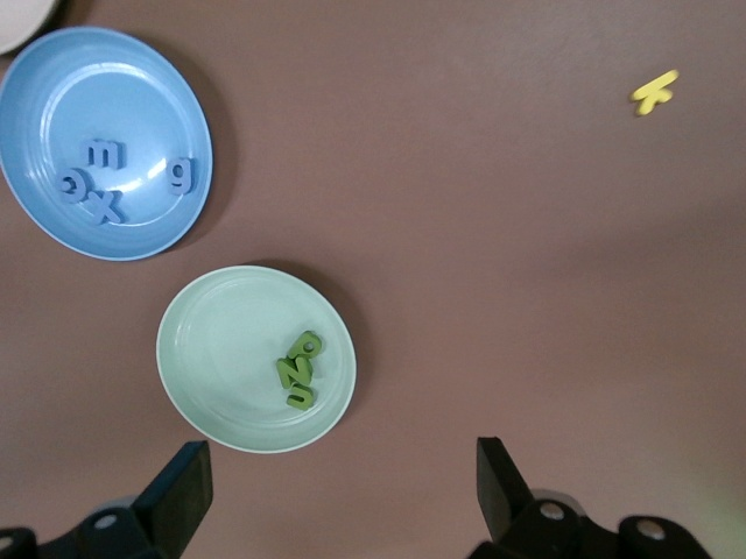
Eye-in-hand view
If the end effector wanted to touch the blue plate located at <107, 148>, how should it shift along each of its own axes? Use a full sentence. To bring the fingertips to the blue plate located at <107, 148>, the gripper must move 23.3 centimeters left, 15.2 centimeters up and 26.9 centimeters forward.
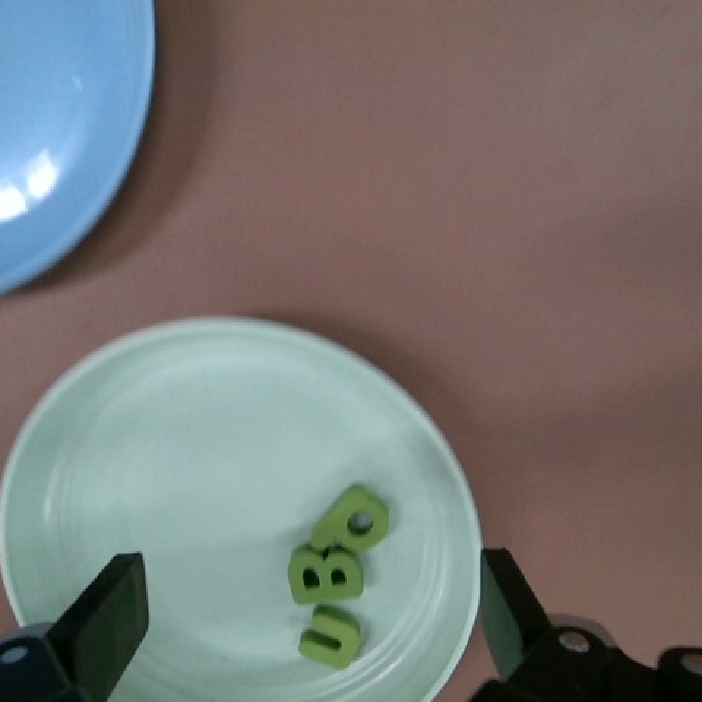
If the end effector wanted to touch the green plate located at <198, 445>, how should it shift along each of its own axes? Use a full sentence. To bring the fingertips to the green plate located at <198, 445>, the gripper must move 5.4 centimeters left, 1.1 centimeters up and 8.1 centimeters forward.
